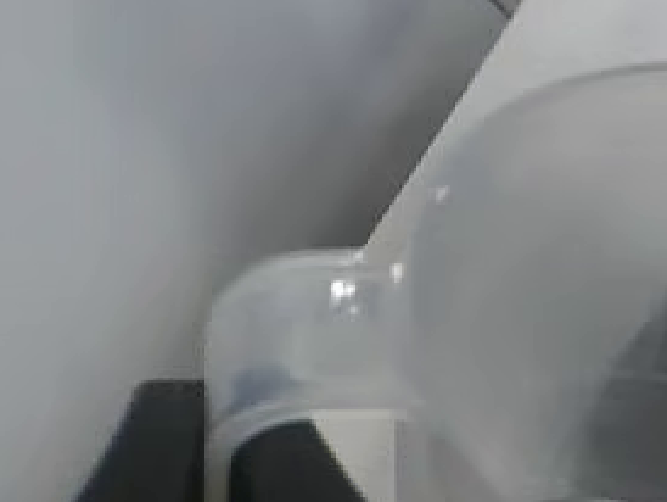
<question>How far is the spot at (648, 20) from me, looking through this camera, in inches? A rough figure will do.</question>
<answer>That's 18 inches.</answer>
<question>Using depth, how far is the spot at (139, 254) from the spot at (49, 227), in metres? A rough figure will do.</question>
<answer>Best guess: 0.05 metres.</answer>
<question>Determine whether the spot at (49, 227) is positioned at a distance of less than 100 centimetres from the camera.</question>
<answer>yes</answer>
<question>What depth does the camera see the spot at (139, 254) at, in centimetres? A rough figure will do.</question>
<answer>About 52 centimetres from the camera.</answer>
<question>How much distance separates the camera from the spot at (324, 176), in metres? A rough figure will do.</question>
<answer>About 0.56 metres from the camera.</answer>
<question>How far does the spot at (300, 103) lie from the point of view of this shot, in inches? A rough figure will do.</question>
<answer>I'd estimate 21 inches.</answer>
